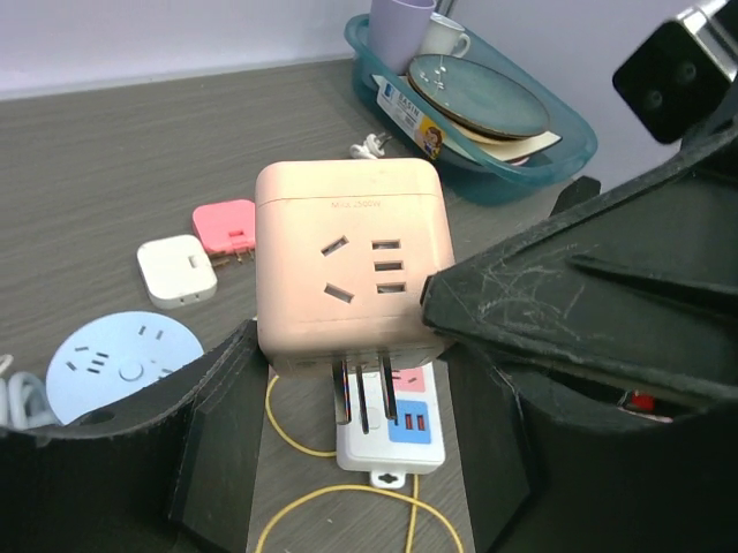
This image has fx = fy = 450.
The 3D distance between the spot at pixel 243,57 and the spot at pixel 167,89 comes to 147 mm.
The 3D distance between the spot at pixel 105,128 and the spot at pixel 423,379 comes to 430 mm.
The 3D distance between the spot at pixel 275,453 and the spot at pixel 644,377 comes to 296 mm.
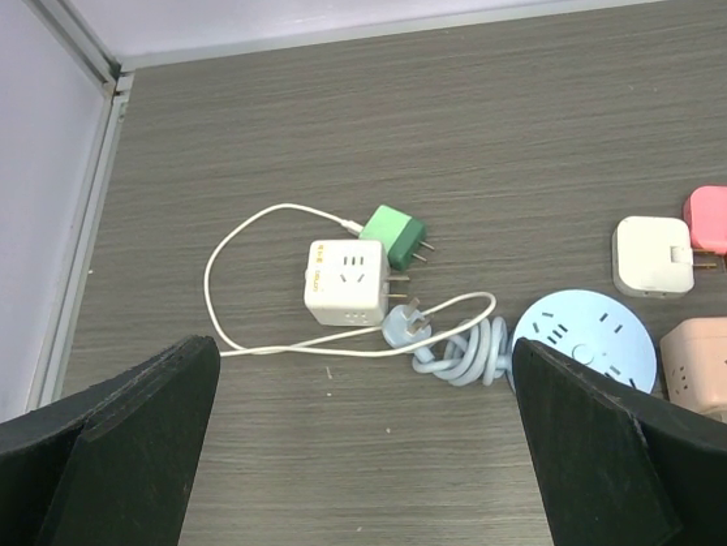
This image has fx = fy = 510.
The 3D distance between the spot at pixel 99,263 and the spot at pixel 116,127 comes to 174 mm.
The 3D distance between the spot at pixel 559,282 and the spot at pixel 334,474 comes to 235 mm.
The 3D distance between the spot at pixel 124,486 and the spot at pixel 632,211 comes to 439 mm.
